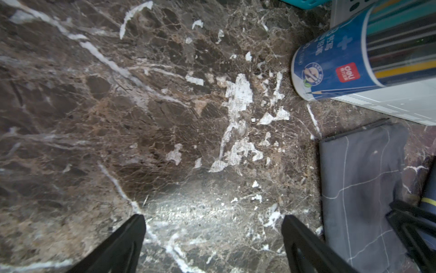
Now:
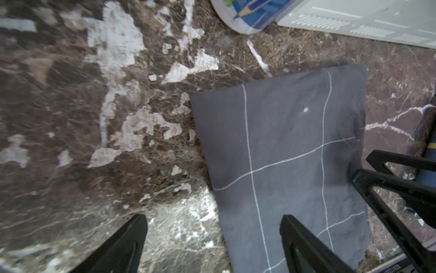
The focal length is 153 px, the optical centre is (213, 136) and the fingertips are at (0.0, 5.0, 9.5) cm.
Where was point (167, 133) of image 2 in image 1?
[255, 157]
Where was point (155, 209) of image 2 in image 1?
[239, 210]
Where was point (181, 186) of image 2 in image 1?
[256, 196]
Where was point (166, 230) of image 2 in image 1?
[242, 228]
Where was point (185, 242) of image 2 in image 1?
[251, 241]
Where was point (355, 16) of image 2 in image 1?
[376, 101]
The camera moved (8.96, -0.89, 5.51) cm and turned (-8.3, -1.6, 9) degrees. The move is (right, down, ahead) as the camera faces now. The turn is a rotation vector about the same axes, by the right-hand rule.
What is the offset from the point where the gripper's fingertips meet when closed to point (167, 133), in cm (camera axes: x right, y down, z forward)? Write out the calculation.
Match in image 1: (255, 157)
Lens distortion: small
Without the rotation = (255, 157) rotated by (8.3, 1.6, -9) degrees = (260, 128)
Shift in x = 260 - 167 = 93 px
Pixels from centre = 260 - 213 = 47 px
Depth = (focal length · move right - pixels from centre · move ahead) / shift = (153 · 8.96 - 47 · 5.51) / 93 = (1370.88 - 258.97) / 93 = 1111.91 / 93 = 12.0 cm
Right of the camera = (x - centre x) · depth / focal length = (167 - 213) · 12.0 / 153 = -3.6 cm
Down from the camera = (y - centre y) · depth / focal length = (133 - 136) · 12.0 / 153 = -0.2 cm
Offset = (right, down, depth) - fingertips = (-3.6, -0.2, 12.0) - (0.0, 5.0, 9.5) = (-3.6, -5.2, 2.5) cm
If I closed now, would that point be between the fingertips? no
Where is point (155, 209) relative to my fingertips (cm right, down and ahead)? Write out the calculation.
Match in image 1: (239, 210)
Lens distortion: small
Without the rotation = (239, 210) rotated by (8.3, 1.6, -9) degrees = (251, 180)
Shift in x = 251 - 155 = 96 px
Pixels from centre = 251 - 213 = 38 px
Depth = (focal length · move right - pixels from centre · move ahead) / shift = (153 · 8.96 - 38 · 5.51) / 96 = (1370.88 - 209.38) / 96 = 1161.5 / 96 = 12.1 cm
Right of the camera ≈ -4.6 cm
Down from the camera ≈ 5.4 cm
Offset = (right, down, depth) - fingertips = (-4.6, 5.4, 12.1) - (0.0, 5.0, 9.5) = (-4.6, 0.4, 2.6) cm
If I closed now, would that point be between the fingertips? no
